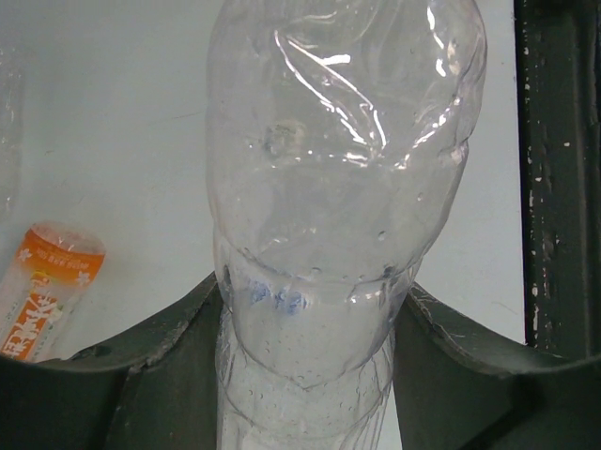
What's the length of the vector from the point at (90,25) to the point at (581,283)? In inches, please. Roughly 21.2 inches.
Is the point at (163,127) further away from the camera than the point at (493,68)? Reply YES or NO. YES.
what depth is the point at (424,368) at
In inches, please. Roughly 3.5 inches.
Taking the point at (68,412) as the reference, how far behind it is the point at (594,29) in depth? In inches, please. Roughly 11.2 inches.
